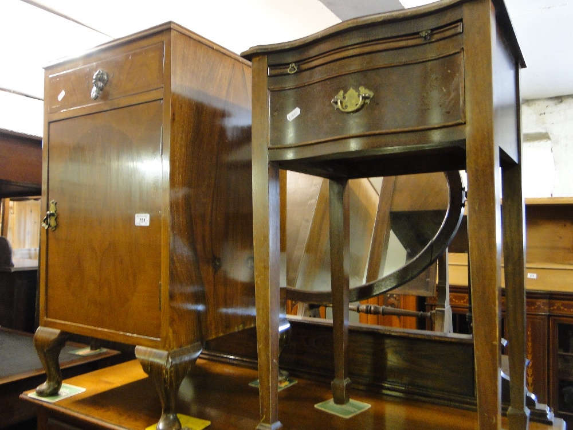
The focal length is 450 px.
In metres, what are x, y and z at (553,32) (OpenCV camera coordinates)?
(1.39, -0.95, 2.35)

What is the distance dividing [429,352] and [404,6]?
5.03 ft

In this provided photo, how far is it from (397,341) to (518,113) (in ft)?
2.26

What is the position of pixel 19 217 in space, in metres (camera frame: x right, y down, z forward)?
(-4.36, 0.04, 7.37)

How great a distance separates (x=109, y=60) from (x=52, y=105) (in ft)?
0.90

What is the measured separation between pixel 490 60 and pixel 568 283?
232cm

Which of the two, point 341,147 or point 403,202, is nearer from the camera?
point 341,147

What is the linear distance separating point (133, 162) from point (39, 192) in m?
2.11

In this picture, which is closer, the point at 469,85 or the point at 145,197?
the point at 469,85

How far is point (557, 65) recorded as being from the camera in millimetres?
2762

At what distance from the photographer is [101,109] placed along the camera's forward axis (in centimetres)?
120

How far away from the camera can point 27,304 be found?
9.58 feet

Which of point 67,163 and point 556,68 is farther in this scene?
point 556,68

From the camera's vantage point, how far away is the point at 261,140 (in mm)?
994

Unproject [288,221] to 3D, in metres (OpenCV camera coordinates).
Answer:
(0.01, 0.03, 2.37)

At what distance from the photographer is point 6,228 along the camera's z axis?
22.9 ft

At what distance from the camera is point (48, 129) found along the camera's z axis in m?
1.34

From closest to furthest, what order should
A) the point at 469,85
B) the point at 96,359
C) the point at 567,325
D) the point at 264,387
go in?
1. the point at 469,85
2. the point at 264,387
3. the point at 96,359
4. the point at 567,325

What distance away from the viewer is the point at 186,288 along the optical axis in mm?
1101

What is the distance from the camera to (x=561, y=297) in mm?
2572

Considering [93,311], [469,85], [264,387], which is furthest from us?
[93,311]

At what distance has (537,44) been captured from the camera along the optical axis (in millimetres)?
2484

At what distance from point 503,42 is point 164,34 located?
0.75 metres
